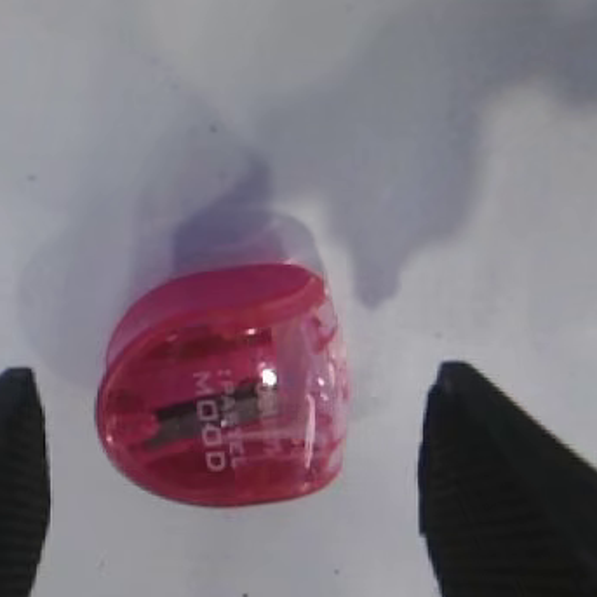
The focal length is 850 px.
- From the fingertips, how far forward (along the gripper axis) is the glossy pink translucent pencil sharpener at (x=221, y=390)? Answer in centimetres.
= 1.1
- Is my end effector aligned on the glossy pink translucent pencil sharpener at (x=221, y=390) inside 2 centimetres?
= yes
